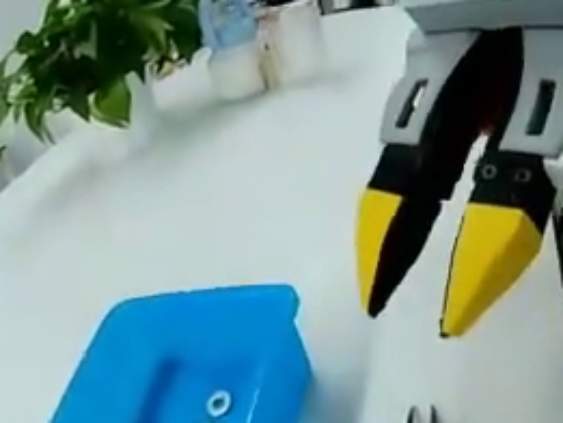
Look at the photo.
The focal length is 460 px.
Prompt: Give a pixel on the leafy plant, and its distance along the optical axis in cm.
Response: (93, 37), 53.8 centimeters

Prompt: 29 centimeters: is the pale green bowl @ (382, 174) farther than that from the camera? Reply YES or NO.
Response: pale green bowl not visible

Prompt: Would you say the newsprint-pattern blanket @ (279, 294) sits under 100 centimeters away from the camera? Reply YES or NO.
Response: not in frame

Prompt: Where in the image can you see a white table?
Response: (203, 190)

